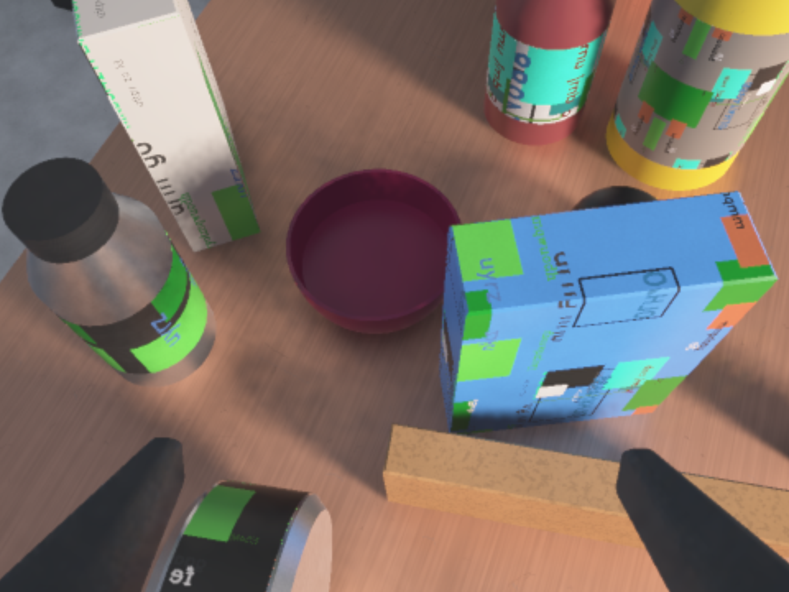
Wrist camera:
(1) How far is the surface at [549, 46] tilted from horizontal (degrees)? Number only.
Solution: 89
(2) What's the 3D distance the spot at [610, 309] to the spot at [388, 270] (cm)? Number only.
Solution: 13
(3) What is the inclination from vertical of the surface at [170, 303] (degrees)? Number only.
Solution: 0
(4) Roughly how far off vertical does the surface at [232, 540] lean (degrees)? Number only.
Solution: 57
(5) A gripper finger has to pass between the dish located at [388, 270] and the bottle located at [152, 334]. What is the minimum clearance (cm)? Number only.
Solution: 4
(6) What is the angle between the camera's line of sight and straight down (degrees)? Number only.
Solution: 28
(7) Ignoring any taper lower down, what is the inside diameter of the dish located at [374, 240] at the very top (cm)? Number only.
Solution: 7
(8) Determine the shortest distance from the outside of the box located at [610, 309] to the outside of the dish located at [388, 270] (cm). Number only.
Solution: 2
